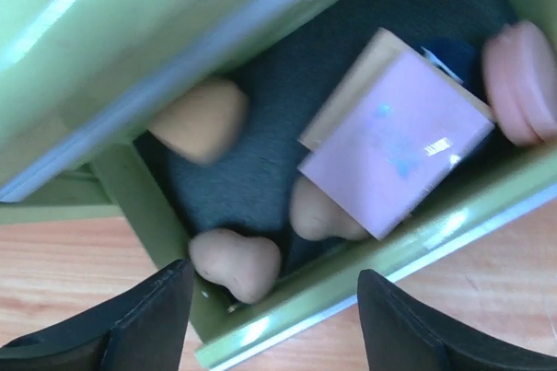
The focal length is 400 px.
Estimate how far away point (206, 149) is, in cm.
20.9
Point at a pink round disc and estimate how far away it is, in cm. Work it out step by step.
Pixel: (512, 121)
Edge pixels: (491, 40), (522, 145)
Apparent size = √((522 - 491)² + (145 - 40)²) = 109 px
Real size ≈ 5.1 cm
Depth = focal length · real size / apparent size = 400 · 5.1 / 109 = 18.7 cm
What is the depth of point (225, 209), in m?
0.251
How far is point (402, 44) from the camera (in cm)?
18.1
